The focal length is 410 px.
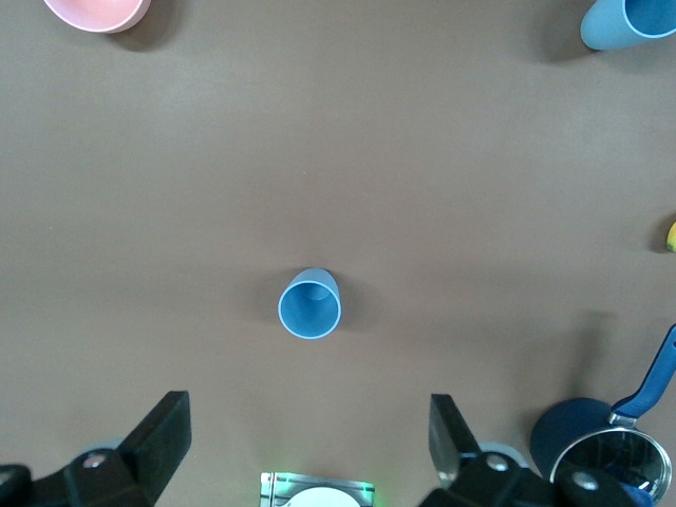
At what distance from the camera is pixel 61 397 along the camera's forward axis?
0.674 m

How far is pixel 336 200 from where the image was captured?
22.95 inches

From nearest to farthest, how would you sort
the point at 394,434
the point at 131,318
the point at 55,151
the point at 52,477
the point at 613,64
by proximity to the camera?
the point at 52,477, the point at 613,64, the point at 55,151, the point at 131,318, the point at 394,434

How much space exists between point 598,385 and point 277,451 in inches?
21.11

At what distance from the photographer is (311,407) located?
66.8cm

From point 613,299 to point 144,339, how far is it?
726mm

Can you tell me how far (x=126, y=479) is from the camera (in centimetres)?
10.1

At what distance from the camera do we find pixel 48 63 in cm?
54.6

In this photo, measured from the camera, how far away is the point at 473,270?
23.78 inches

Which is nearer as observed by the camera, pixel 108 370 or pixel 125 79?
pixel 125 79

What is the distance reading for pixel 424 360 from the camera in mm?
643

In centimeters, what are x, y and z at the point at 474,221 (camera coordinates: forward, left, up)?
(58.6, -19.2, 4.9)

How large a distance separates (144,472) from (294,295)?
465mm

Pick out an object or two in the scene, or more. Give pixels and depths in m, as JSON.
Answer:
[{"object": "dark blue saucepan", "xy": [602, 455], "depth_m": 0.624}]

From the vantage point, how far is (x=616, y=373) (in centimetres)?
64.1

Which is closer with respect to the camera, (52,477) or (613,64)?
(52,477)

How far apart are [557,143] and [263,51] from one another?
0.416m

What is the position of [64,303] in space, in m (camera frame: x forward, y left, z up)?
(0.632, 0.430, -0.076)
